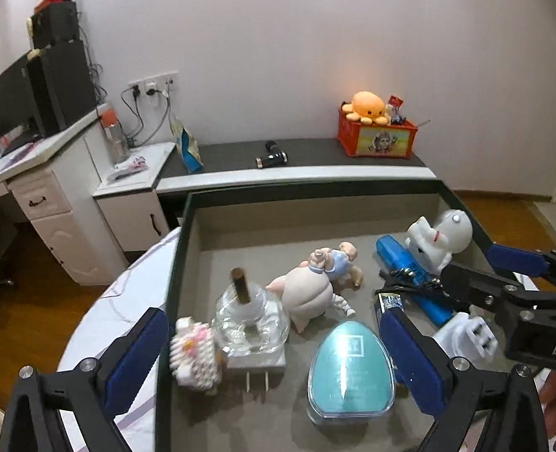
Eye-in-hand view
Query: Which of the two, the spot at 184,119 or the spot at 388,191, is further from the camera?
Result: The spot at 184,119.
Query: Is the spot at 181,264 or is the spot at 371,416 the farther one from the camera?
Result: The spot at 181,264.
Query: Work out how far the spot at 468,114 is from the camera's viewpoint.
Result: Approximately 110.3 cm.
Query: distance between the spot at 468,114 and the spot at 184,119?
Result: Approximately 156.0 cm.
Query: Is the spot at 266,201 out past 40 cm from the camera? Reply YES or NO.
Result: NO.
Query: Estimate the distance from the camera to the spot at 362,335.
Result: Approximately 14.9 cm.
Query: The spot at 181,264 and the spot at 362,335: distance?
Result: Approximately 13.9 cm.
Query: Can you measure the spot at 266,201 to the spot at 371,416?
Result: Approximately 19.9 cm.
